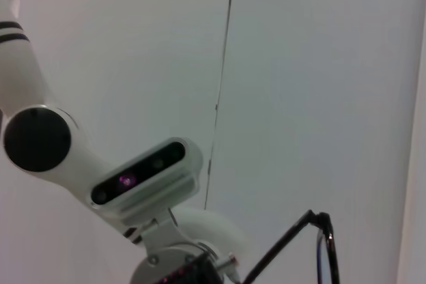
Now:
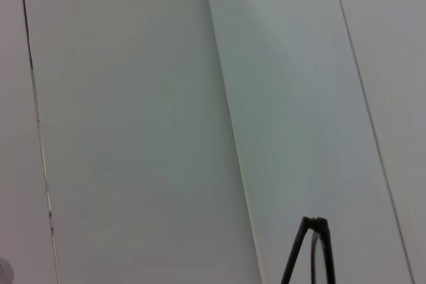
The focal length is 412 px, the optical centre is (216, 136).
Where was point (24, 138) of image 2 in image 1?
[203, 55]
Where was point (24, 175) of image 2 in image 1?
[195, 89]
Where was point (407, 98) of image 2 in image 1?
out of view
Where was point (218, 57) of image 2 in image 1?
[419, 17]
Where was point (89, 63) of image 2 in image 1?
out of view
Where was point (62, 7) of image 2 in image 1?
out of view
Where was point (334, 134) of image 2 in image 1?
out of view
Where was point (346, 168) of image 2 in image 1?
out of view
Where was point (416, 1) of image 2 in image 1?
out of view
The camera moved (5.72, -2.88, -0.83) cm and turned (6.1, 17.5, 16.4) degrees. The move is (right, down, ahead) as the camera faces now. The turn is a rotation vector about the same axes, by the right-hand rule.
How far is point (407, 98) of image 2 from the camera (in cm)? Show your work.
In image 1: out of view, so can't triangulate
Depth by eye ≈ 46.4 cm
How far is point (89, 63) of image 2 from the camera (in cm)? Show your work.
In image 1: out of view, so can't triangulate
Depth by eye ≈ 79.0 cm
